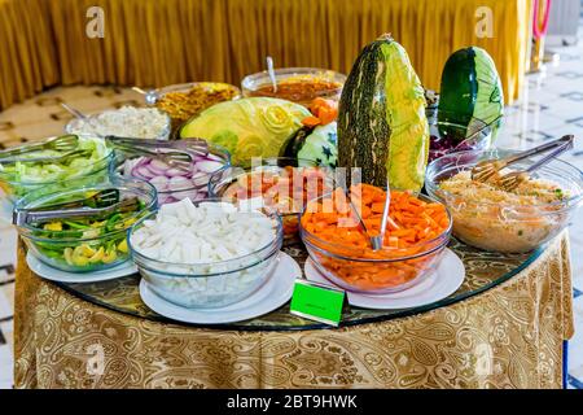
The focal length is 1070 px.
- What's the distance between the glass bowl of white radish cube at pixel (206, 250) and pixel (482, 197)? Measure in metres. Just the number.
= 0.53
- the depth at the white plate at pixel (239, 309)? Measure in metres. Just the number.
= 1.76
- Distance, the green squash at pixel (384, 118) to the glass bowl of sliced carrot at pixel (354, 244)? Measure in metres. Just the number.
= 0.30
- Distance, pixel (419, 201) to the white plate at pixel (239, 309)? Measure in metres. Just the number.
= 0.38
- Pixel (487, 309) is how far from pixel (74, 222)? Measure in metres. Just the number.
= 0.74
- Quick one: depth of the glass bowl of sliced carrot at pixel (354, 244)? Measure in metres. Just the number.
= 1.76
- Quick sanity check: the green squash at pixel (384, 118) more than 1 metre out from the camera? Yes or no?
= yes
